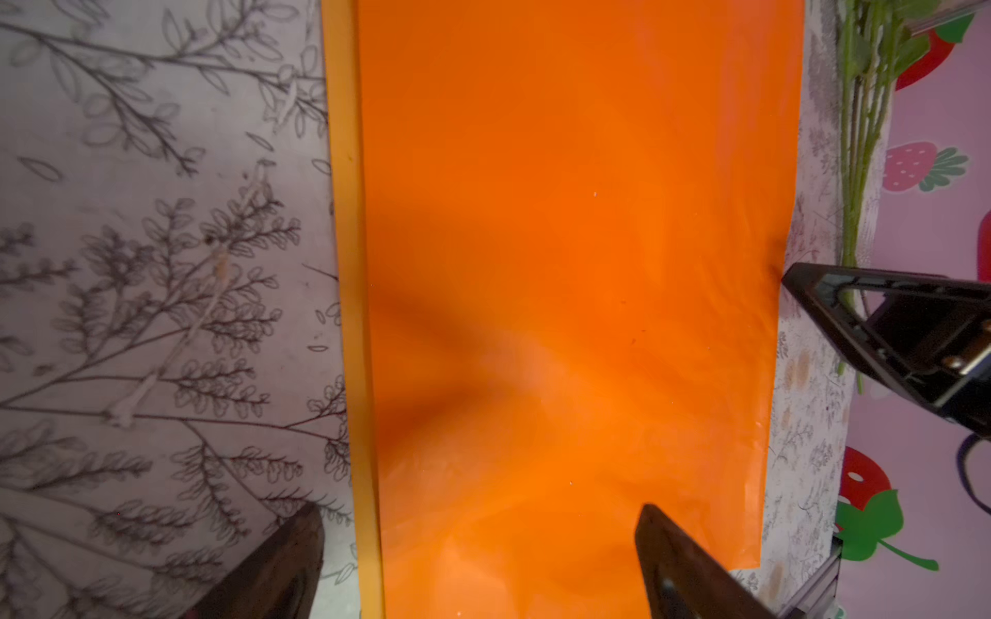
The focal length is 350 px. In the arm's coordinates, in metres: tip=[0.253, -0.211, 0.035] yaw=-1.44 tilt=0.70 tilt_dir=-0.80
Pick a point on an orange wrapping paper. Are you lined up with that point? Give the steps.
Orange wrapping paper: at (579, 136)
Where the gripper would land if lowered straight down: (435, 481)
Offset right in the image ≈ 0.059 m
Offset up in the image ≈ 0.115 m
Image right, in the arm's axes = (cos(yaw), sin(yaw)) = (cos(-1.44), sin(-1.44)) = (0.130, -0.991)
Image up, in the arm's axes = (-sin(yaw), cos(yaw)) = (0.991, 0.130)
Move = offset right * image right + offset up * image up = 0.059 * (0.130, -0.991) + 0.115 * (0.991, 0.130) = (0.122, -0.044) m
Target = tip + move = (0.253, -0.211) + (0.122, -0.044) = (0.375, -0.255) m
Distance to move = sqrt(0.122^2 + (-0.044)^2) = 0.130 m
Lined up (within 0.02 m)? 0.130 >= 0.02, so no
